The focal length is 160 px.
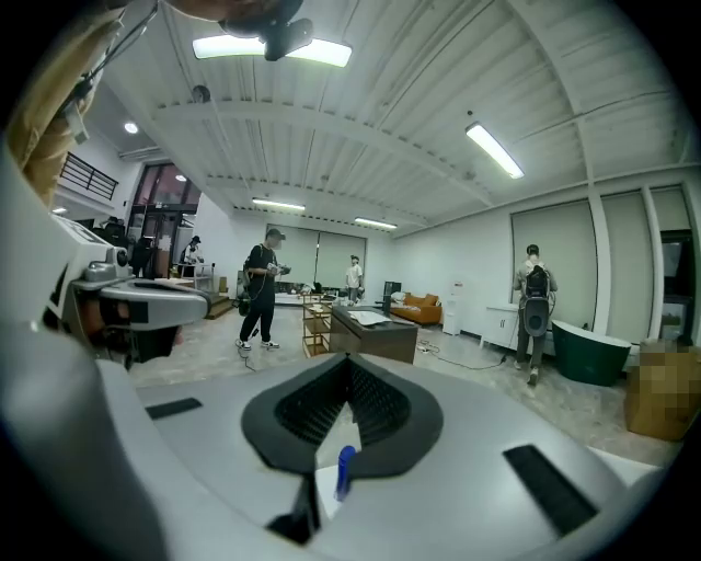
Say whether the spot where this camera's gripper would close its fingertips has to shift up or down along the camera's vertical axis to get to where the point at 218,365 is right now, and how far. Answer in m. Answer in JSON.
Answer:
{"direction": "down", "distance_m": 0.936}

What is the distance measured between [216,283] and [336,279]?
377.0 centimetres

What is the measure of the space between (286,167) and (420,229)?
3.77 metres

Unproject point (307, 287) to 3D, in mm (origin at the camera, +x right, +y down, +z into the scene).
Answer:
(-1387, 391, 5095)

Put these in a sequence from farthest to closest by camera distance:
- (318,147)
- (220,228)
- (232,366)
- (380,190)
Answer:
(220,228), (380,190), (318,147), (232,366)

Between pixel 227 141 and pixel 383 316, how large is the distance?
2865 mm

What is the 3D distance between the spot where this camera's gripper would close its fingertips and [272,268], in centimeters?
196.4

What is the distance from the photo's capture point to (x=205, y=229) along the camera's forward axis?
4025 mm

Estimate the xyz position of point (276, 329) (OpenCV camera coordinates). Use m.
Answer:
(-1.390, 1.008, 2.845)

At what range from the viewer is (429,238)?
423.0 centimetres

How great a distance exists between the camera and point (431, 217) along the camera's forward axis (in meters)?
4.00

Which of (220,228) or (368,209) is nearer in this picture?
(368,209)

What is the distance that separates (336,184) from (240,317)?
3.46 metres

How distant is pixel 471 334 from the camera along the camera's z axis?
287.8 centimetres

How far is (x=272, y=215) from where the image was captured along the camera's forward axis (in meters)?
4.65

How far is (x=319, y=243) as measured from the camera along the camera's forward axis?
5128 mm

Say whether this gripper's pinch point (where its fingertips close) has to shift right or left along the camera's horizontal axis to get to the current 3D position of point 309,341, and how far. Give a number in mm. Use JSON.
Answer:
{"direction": "left", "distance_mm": 600}

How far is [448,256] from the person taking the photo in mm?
3638

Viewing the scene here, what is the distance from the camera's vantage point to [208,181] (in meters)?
2.50

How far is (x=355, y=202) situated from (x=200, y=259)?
14.346 ft

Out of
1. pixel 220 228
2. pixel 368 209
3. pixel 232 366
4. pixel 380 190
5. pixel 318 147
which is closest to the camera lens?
pixel 232 366

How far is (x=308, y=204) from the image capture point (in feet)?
13.17

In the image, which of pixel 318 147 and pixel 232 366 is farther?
pixel 318 147

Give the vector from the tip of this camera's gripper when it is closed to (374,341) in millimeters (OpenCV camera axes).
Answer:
(155, 378, 921)

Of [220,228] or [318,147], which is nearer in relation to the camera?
[318,147]

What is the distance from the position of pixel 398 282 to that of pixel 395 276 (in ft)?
0.81

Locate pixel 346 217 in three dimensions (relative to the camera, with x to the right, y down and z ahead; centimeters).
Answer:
(-13.8, -173.3, 480.2)
